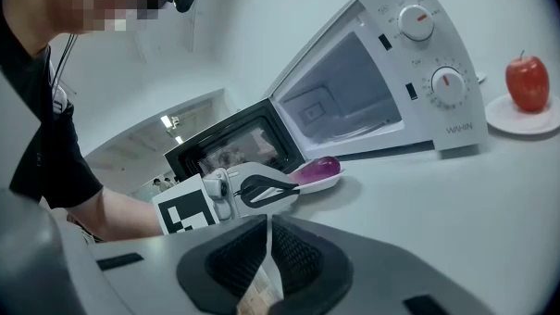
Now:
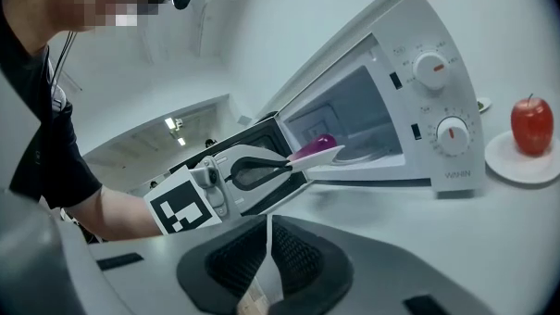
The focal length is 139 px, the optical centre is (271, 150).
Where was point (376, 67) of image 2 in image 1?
[364, 31]
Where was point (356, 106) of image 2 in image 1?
[351, 84]
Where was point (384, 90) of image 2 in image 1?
[375, 53]
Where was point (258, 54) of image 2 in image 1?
[251, 45]
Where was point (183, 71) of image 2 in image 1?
[177, 68]
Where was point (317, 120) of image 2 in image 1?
[312, 102]
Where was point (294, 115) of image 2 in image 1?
[289, 94]
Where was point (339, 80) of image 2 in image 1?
[330, 49]
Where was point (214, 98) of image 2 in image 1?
[208, 93]
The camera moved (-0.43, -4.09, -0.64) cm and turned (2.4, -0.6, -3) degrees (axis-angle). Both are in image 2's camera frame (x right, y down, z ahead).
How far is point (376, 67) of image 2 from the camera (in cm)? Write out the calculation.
Match in image 1: (364, 31)
Lens distortion: too large to triangulate
Estimated depth: about 15.9 cm
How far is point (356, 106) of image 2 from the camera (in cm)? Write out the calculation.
Match in image 1: (351, 84)
Lens distortion: too large to triangulate
Estimated depth: about 44.5 cm
